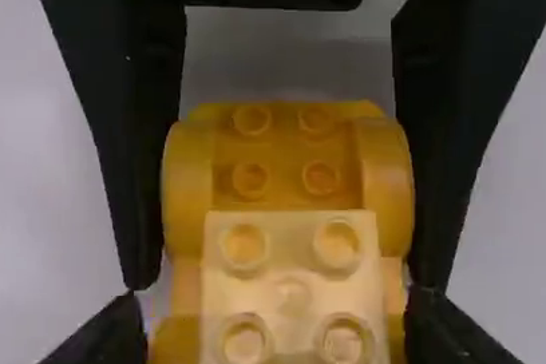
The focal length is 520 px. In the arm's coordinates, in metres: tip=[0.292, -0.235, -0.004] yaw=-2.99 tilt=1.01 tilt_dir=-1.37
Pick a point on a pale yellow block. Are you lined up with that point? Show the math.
Pale yellow block: at (292, 264)
Where the gripper would land if it went straight down: (276, 319)
Gap right in the picture ≈ 0.003 m
Gap up in the picture ≈ 0.009 m
Picture right, in the arm's axes = (cos(yaw), sin(yaw)) = (cos(-2.99), sin(-2.99)) = (-0.989, -0.151)
Picture up, in the arm's axes = (-sin(yaw), cos(yaw)) = (0.151, -0.989)
Move = gap right × picture right + gap up × picture up = 0.003 × (-0.989, -0.151) + 0.009 × (0.151, -0.989) = (-0.002, -0.009) m
Goal = tip + move = (0.292, -0.235) + (-0.002, -0.009) = (0.290, -0.244) m
Length of the move = √((-0.002)² + (-0.009)²) = 0.009 m
Lined up (within 0.02 m)? 0.009 < 0.02, so yes
